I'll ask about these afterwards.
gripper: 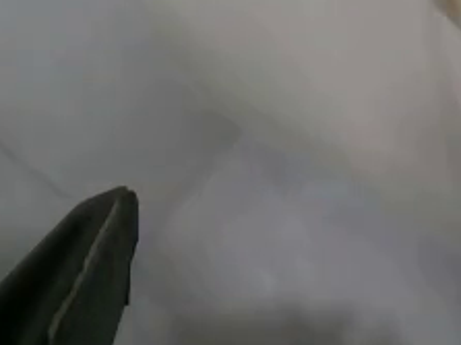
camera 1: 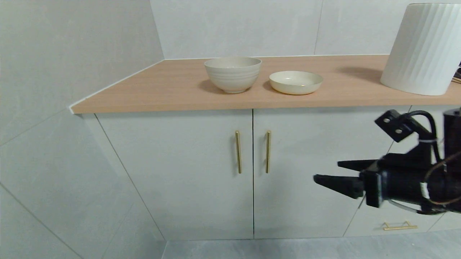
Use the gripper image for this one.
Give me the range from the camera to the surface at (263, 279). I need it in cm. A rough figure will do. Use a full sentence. The surface at (263, 279) lies at roughly 93 centimeters from the camera.
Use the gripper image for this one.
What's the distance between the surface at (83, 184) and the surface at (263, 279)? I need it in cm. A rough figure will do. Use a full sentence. The Euclidean distance from the surface at (83, 184) to the surface at (263, 279) measures 27 centimeters.
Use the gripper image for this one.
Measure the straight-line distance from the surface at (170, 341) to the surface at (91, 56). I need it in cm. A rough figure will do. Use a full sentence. The surface at (170, 341) and the surface at (91, 56) are 42 centimeters apart.
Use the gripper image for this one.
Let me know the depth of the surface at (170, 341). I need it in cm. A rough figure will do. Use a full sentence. The range from the camera to the surface at (170, 341) is 96 centimeters.
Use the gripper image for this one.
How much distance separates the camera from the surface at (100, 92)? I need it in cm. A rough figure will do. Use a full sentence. The camera is separated from the surface at (100, 92) by 79 centimeters.
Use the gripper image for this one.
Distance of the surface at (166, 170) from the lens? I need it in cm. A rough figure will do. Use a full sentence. The surface at (166, 170) lies at roughly 92 centimeters from the camera.
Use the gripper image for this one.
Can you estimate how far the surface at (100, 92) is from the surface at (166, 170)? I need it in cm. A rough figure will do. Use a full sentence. The direct distance between the surface at (166, 170) and the surface at (100, 92) works out to 17 centimeters.
